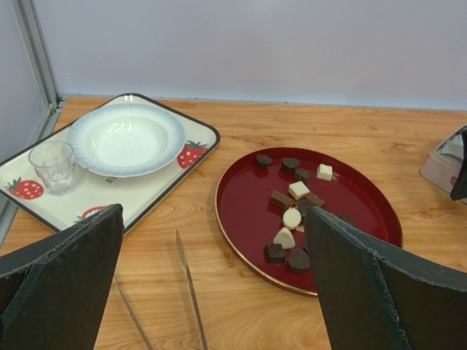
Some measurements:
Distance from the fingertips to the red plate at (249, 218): 15.3 in.
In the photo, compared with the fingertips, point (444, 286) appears lower.
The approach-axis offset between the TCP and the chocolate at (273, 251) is 5.3 in.
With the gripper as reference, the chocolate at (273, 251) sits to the right.
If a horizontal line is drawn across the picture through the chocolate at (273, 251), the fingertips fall above it.
